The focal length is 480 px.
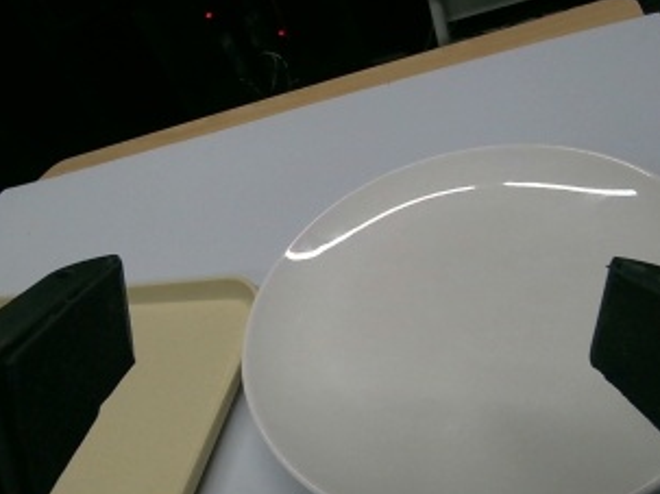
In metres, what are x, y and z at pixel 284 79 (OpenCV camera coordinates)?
(-0.180, -0.658, 1.859)

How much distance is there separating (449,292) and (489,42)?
0.325 meters

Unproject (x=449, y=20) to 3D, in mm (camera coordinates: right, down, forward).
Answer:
(390, -739, 1556)

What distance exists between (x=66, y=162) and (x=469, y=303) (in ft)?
2.419

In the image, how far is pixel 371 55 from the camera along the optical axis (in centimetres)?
170.2

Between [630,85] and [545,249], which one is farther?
[630,85]

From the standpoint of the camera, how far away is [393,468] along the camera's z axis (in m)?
0.166

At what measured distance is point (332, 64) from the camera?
1716 mm

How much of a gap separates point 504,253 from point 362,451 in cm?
11.5

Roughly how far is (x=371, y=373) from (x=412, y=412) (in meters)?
0.028

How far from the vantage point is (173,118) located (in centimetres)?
151.8

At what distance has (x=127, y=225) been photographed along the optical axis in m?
0.428

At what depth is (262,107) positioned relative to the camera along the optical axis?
0.568 meters

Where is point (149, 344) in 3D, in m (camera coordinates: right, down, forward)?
(-0.110, 0.060, 0.285)

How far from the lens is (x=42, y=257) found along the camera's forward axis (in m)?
0.450

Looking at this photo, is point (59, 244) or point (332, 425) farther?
point (59, 244)

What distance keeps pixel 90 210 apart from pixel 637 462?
1.642 feet

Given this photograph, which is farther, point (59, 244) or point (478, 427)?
point (59, 244)

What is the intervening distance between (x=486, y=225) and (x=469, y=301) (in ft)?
0.161

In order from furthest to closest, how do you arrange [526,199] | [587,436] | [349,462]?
[526,199] > [349,462] > [587,436]

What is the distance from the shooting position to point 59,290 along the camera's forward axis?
0.073 m

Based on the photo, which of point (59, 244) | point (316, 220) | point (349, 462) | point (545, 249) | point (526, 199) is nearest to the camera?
point (349, 462)

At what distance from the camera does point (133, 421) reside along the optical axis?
0.802 feet
